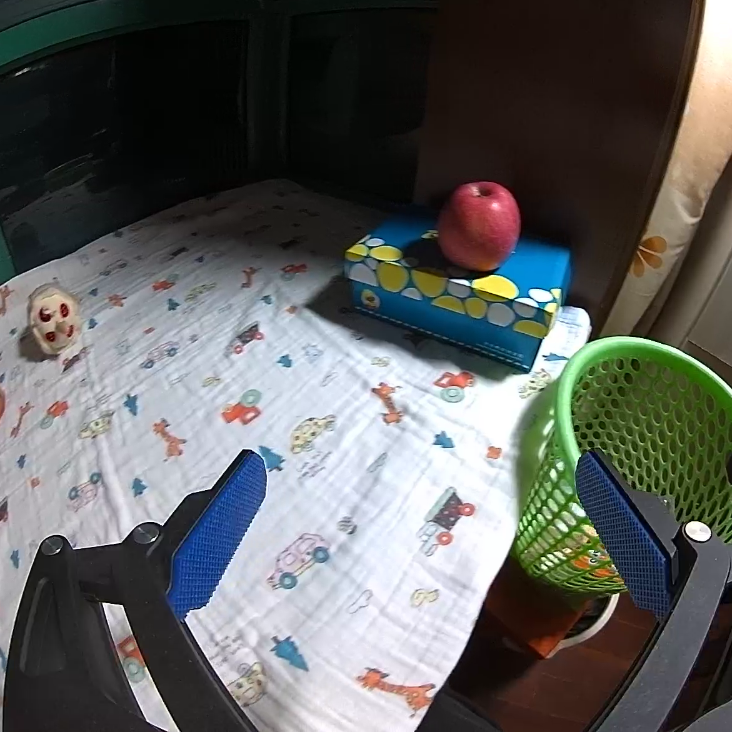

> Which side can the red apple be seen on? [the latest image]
right
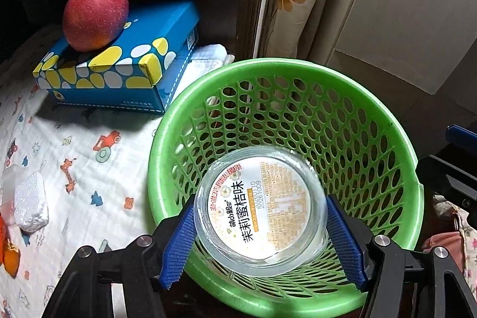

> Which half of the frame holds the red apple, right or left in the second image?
left
